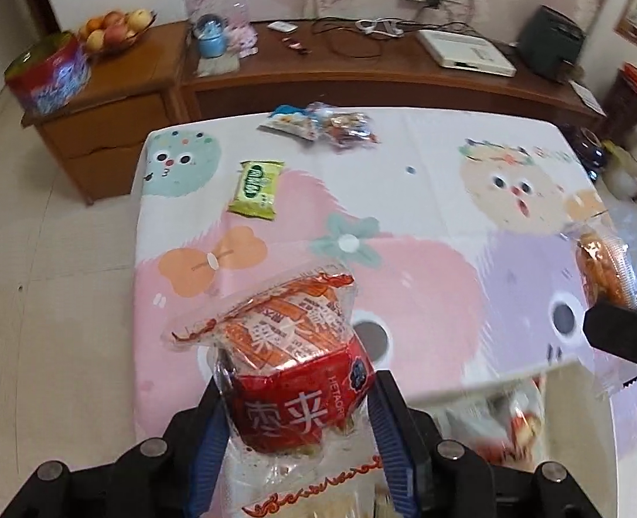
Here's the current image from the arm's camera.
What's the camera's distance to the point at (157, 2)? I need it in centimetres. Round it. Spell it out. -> eighty-nine centimetres
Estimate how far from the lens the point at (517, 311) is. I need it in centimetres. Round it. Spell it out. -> thirty-four centimetres
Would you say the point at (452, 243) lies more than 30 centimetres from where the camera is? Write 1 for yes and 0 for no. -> 1
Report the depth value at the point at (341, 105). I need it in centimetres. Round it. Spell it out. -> one hundred thirteen centimetres
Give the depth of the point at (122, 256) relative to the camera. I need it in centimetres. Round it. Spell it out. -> one hundred six centimetres
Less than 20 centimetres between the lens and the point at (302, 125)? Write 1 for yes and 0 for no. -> 0
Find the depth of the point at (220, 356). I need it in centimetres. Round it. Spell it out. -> nine centimetres
